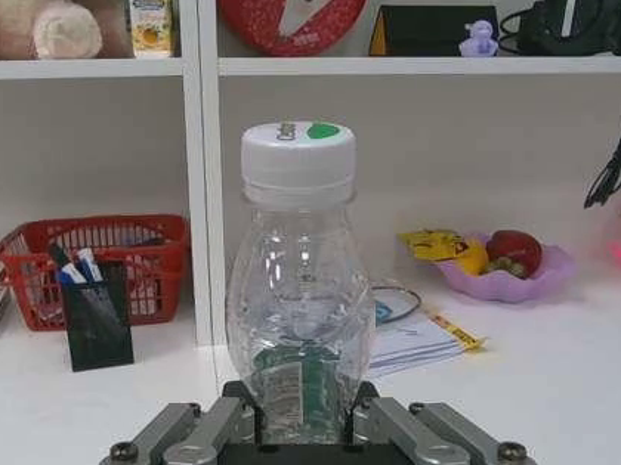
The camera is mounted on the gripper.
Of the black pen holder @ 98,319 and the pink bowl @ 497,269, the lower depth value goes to the black pen holder.
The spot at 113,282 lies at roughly 0.638 m from the camera.
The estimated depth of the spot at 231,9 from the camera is 0.770 m.
